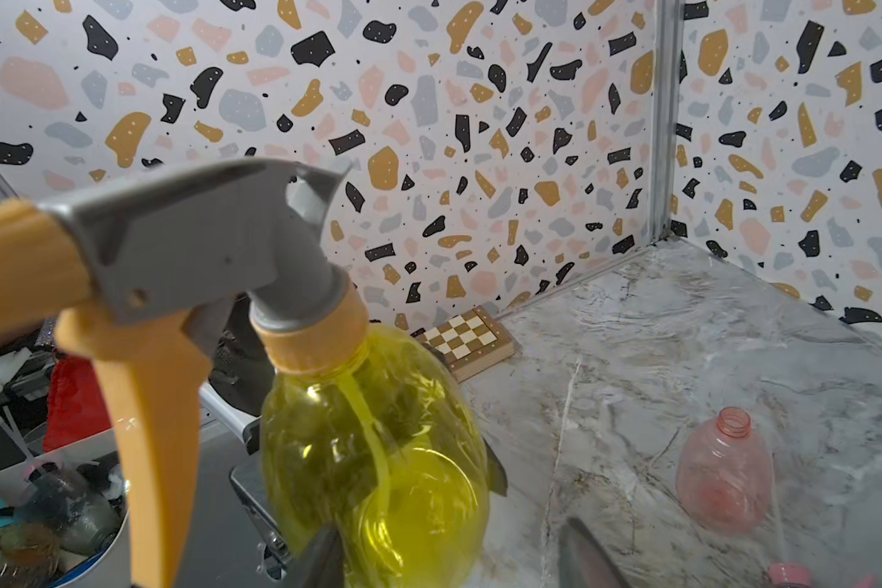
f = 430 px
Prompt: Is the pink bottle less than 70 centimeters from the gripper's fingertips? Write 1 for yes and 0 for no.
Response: 1

